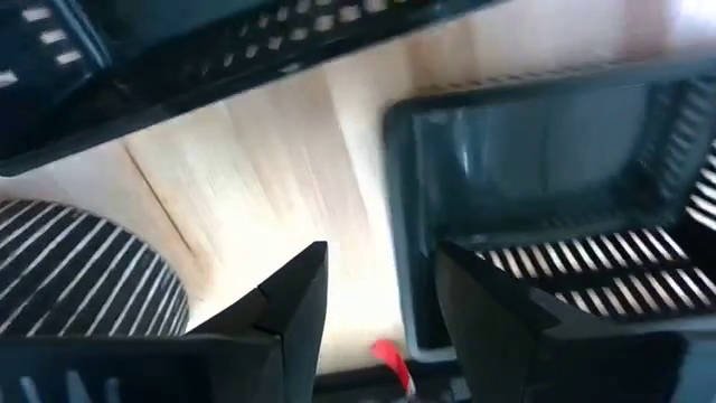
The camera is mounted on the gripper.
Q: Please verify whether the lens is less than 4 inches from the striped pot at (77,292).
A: no
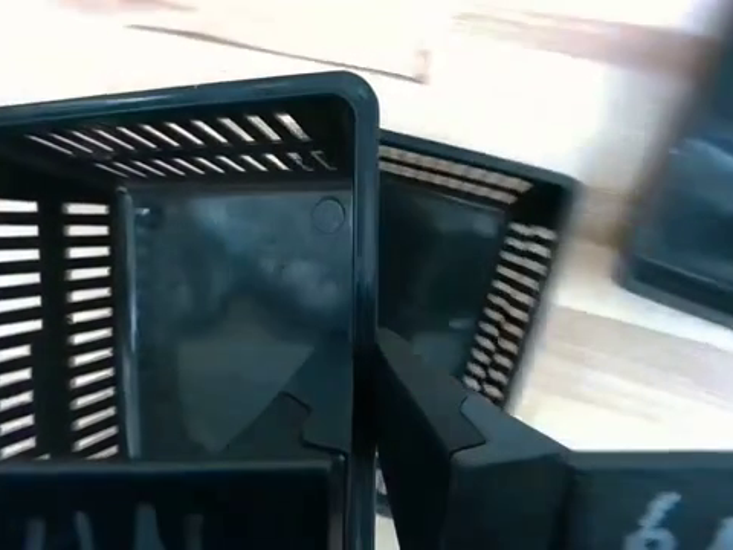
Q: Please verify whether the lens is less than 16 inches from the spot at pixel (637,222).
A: yes
